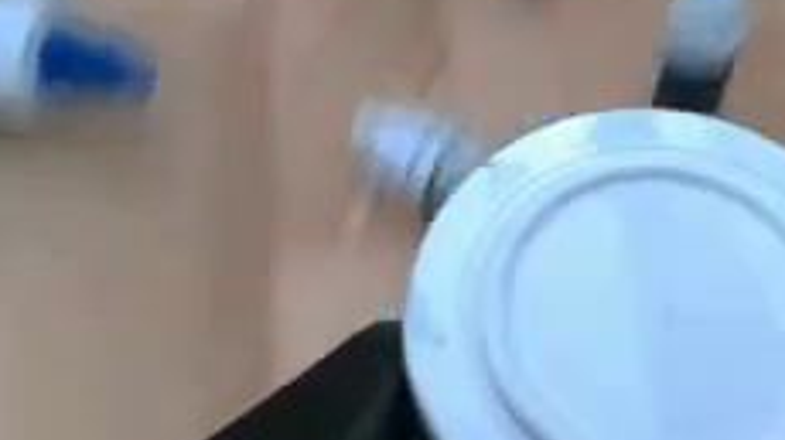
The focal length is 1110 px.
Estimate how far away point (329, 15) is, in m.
0.291
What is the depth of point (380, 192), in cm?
25.9
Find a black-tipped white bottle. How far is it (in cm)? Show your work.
Pixel: (715, 8)
Endpoints: (666, 20), (746, 36)
Size in pixels = sqrt((746 - 666)^2 + (36 - 20)^2) = 82 px
Real size ≈ 1.9 cm
Distance from the camera = focal length * real size / size in pixels = 1110 * 1.9 / 82 = 25.7 cm
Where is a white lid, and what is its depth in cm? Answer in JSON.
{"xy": [660, 318], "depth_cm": 9.8}
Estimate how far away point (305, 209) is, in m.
0.254
